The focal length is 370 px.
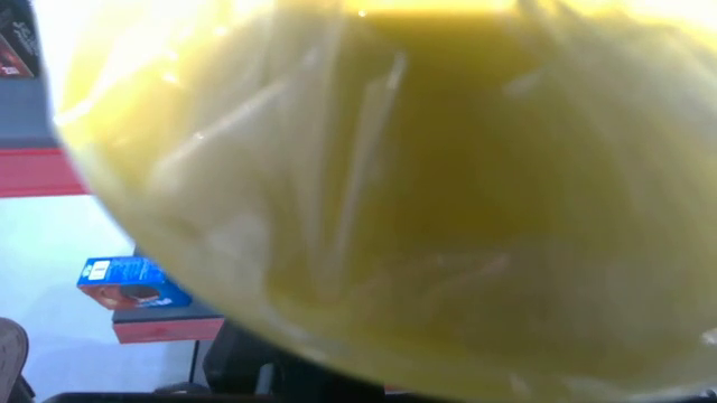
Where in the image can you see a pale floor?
[56, 269]

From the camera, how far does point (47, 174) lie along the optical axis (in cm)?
28.1

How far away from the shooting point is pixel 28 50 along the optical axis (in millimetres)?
309

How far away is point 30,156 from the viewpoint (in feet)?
0.893

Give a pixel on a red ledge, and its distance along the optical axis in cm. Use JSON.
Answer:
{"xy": [33, 174], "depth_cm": 28.1}

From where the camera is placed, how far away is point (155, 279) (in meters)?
0.557

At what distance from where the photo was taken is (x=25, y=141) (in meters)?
0.275

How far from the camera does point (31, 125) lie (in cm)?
28.5

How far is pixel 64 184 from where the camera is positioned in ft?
0.944

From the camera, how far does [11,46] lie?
297 millimetres
